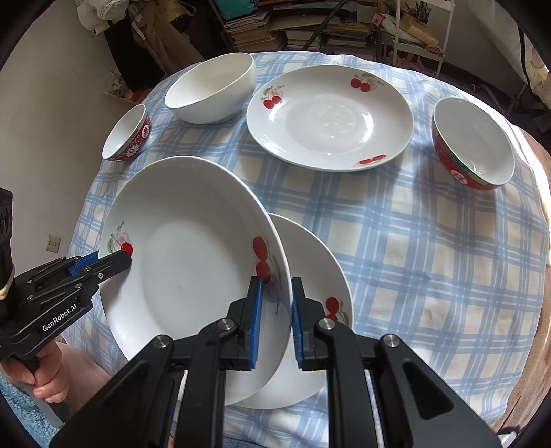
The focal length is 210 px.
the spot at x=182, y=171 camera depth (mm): 136
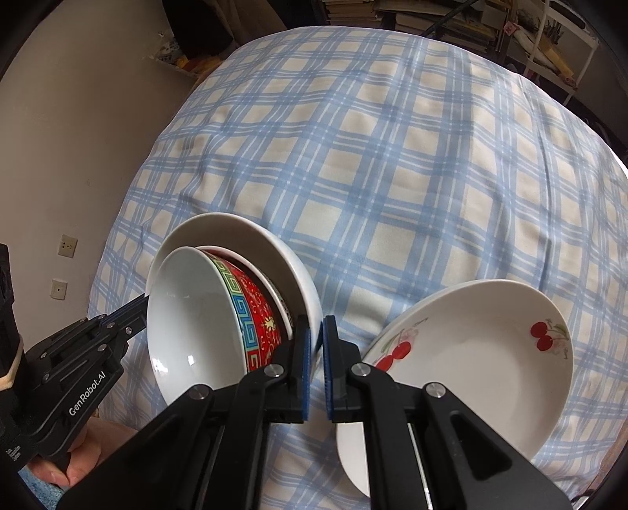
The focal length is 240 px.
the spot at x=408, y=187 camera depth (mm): 167
